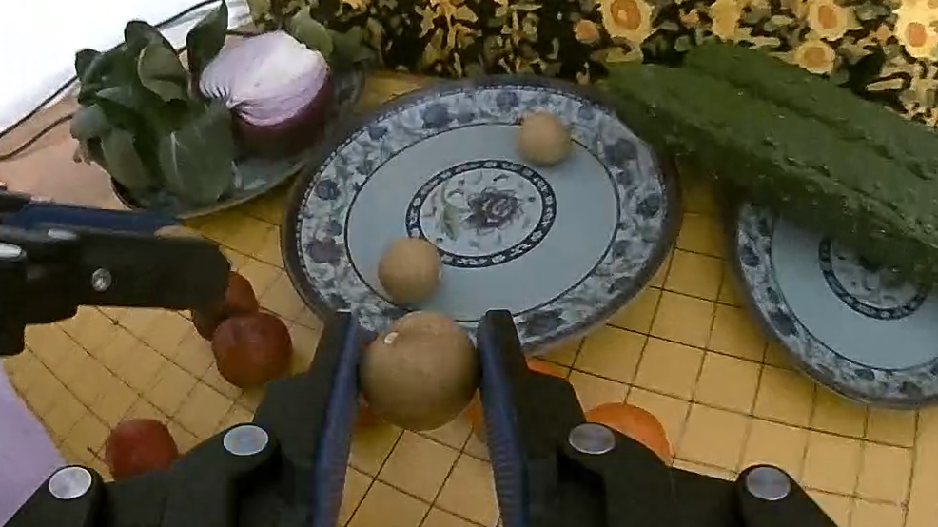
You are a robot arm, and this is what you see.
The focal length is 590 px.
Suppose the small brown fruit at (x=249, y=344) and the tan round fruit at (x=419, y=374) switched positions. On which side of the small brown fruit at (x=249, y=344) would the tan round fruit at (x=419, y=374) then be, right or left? left
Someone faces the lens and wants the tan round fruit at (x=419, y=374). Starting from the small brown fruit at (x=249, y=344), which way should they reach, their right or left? left
